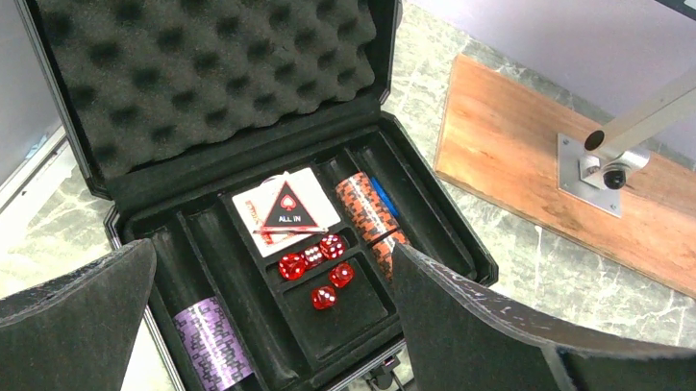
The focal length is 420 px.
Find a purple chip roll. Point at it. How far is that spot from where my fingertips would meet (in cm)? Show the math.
Where the fingertips would meet: at (271, 251), depth ~ 14.9 cm
Purple chip roll: at (211, 344), depth ~ 31.8 cm
Forward = object depth - fingertip depth = 31.8 - 14.9 = 16.9 cm
Right of the fingertips ~ -5.2 cm
Down from the fingertips ~ 9.2 cm
Straight-line distance = sqrt(forward**2 + right**2 + down**2) = sqrt(16.9**2 + (-5.2)**2 + 9.2**2) = 19.9 cm
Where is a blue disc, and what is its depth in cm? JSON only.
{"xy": [375, 184], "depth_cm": 44.4}
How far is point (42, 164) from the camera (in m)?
0.402
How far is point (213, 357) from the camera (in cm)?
31.4
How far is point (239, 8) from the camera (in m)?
0.339
